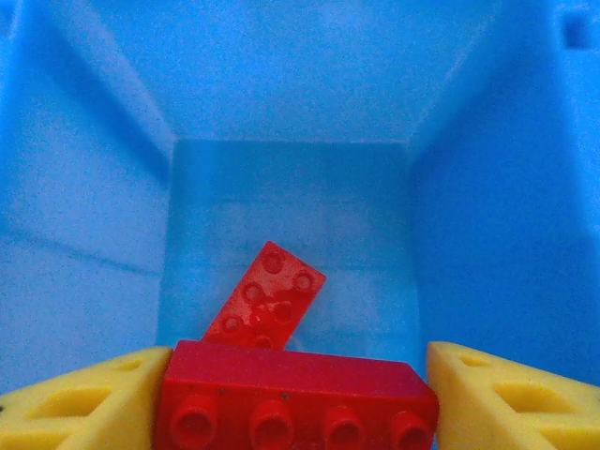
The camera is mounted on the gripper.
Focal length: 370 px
What's the z-distance of the red brick at (281,398) from the camera, in metres? Format: JSON
=> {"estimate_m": 0.073}
quick q: point (458,157) farther from cam than point (39,124)? Format: JSON
=> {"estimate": true}
Distance of the red brick at (281,398) relative to point (249,282), in metres? Format: JSON
=> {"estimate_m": 0.091}
From the camera, how far is point (62,136), in metres? Format: JSON
=> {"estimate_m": 0.109}
How far do you reckon point (458,157) is from point (62,136), in metres? Format: JSON
=> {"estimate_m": 0.135}
At what distance from the camera does point (249,282) appear, in metres? Format: JSON
=> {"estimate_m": 0.162}
What depth does the camera see point (407,232) at, in metres? Format: JSON
=> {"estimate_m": 0.189}
Not the pixel distance, the real one: how far is point (39,124) from point (542,297), in metres? Format: JSON
=> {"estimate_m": 0.142}
